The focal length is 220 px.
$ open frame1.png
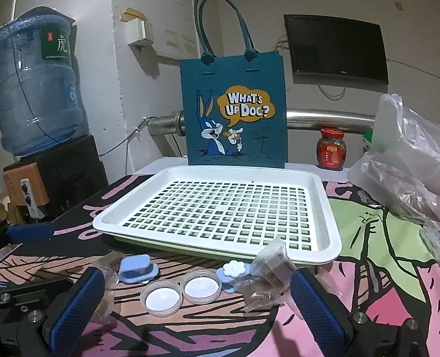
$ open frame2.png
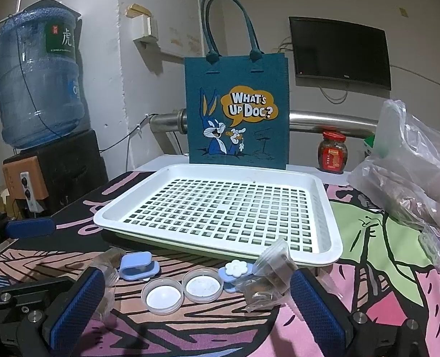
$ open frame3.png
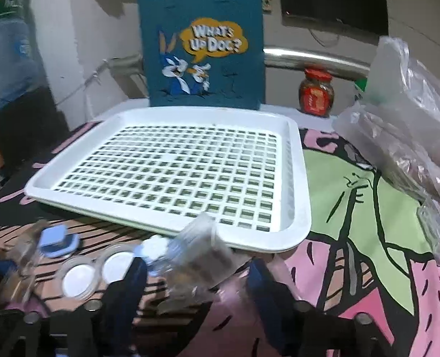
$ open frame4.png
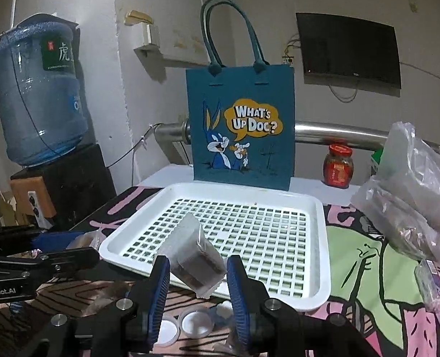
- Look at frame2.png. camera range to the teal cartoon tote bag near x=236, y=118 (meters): 0.540
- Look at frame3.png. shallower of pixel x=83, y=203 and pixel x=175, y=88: pixel x=83, y=203
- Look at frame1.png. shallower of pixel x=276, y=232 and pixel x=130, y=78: pixel x=276, y=232
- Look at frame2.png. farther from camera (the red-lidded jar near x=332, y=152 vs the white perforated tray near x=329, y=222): red-lidded jar
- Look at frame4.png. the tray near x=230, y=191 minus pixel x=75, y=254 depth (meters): 0.303
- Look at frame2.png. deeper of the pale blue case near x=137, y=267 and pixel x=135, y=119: pixel x=135, y=119
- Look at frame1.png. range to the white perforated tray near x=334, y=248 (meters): 0.195
